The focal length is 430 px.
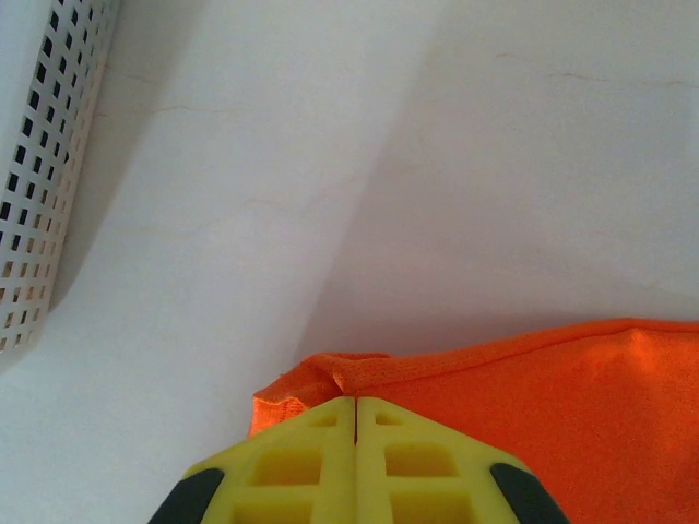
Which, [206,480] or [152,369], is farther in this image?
[152,369]

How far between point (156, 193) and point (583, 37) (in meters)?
0.260

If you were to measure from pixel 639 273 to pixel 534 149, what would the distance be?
3.61 inches

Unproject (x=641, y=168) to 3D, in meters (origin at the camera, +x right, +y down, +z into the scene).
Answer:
(0.168, -0.054, 0.245)

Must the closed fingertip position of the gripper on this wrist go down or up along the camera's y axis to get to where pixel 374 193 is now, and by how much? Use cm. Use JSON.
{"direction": "up", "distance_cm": 7.2}

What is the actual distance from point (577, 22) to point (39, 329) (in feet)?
1.117

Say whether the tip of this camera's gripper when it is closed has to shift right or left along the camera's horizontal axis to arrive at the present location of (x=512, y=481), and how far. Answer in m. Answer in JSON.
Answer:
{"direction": "right", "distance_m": 0.021}

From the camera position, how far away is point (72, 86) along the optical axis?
0.601 ft

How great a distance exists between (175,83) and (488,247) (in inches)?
7.65

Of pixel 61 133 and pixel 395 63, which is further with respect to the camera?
pixel 395 63

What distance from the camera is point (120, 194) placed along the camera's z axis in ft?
0.745

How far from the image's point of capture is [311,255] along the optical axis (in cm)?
23.0

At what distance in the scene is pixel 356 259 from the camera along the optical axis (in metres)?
0.232

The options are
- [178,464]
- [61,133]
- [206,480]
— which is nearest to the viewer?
[206,480]

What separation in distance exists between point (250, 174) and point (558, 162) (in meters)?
0.173

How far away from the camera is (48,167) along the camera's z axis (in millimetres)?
175

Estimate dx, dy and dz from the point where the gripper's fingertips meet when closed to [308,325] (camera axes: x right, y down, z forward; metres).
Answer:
(-0.024, -0.001, 0.134)

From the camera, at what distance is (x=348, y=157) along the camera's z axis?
0.775ft

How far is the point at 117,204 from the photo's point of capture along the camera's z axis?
227mm

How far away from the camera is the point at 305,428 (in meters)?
0.077

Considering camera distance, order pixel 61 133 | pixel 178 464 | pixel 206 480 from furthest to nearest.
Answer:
pixel 178 464, pixel 61 133, pixel 206 480

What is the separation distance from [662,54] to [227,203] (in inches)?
10.55

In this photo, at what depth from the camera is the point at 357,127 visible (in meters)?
0.238

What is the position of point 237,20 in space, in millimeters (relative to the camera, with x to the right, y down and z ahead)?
(-63, -135, 239)

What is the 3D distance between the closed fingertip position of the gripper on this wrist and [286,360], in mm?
137

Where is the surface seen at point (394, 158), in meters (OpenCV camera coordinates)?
(0.025, -0.057, 0.237)
